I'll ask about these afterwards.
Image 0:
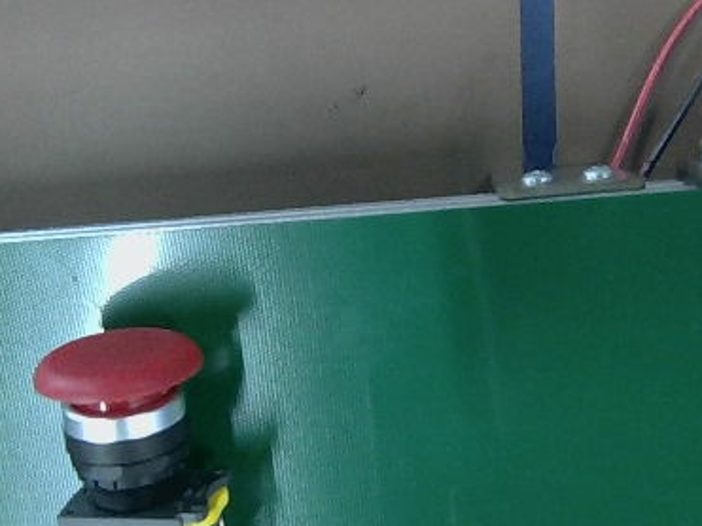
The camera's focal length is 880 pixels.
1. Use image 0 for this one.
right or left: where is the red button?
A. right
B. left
B.
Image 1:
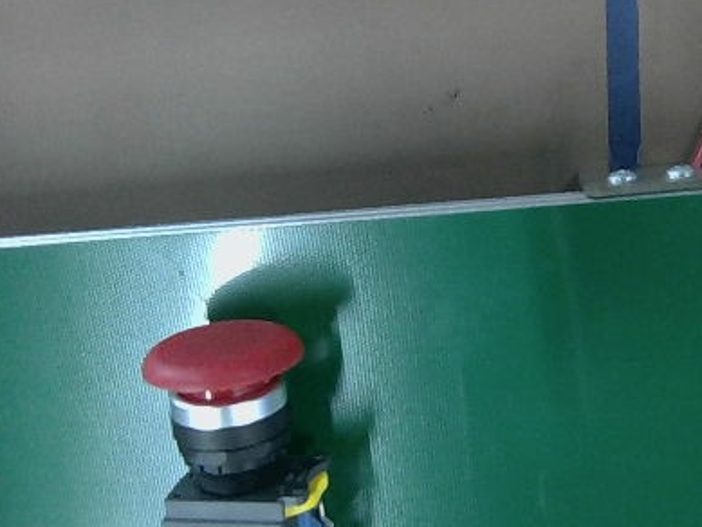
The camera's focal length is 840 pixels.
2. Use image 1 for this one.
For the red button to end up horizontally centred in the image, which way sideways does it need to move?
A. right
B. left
A.
